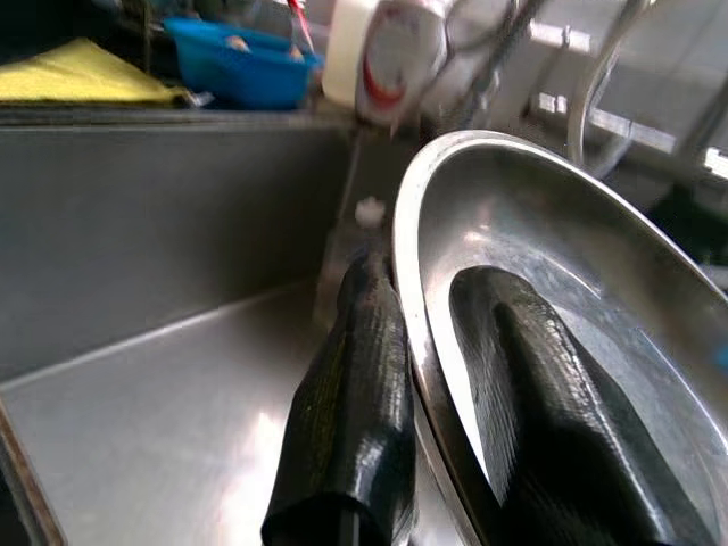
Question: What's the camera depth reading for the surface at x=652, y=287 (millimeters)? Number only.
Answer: 208

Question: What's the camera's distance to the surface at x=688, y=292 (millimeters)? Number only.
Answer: 206

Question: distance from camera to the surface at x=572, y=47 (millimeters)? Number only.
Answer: 438

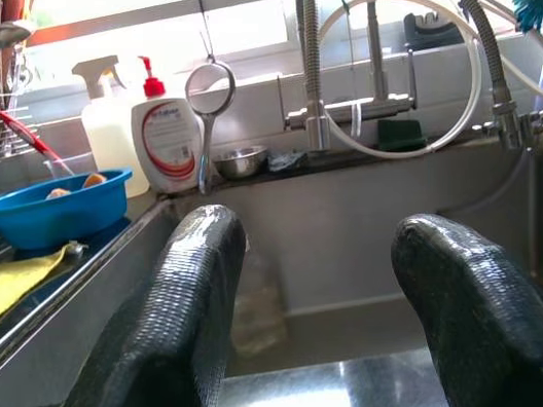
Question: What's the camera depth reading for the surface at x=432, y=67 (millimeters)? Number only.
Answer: 595

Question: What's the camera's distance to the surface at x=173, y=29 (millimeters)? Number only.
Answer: 639

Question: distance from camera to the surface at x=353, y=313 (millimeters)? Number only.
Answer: 636

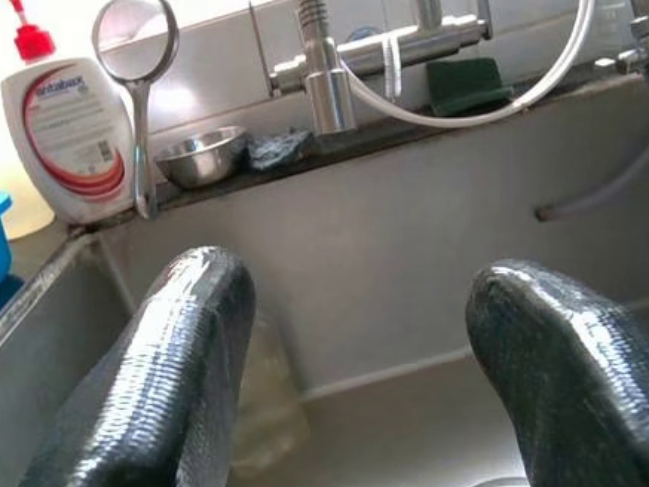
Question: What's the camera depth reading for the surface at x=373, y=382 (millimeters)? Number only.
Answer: 592

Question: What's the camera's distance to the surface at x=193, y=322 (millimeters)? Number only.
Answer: 70

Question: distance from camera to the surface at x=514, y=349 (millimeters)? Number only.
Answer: 86

